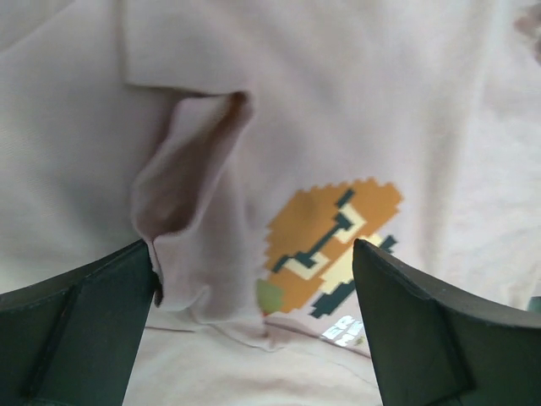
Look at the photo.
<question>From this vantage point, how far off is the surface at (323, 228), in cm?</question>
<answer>Approx. 20.3 centimetres.</answer>
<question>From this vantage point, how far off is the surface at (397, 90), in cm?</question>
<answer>Approx. 17.3 centimetres.</answer>
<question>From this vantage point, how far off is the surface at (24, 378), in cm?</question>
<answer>Approx. 6.9 centimetres.</answer>
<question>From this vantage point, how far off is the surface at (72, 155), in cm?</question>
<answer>Approx. 12.5 centimetres.</answer>
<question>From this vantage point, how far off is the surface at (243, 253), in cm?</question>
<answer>Approx. 17.4 centimetres.</answer>
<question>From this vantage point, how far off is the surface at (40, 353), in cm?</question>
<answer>Approx. 7.2 centimetres.</answer>
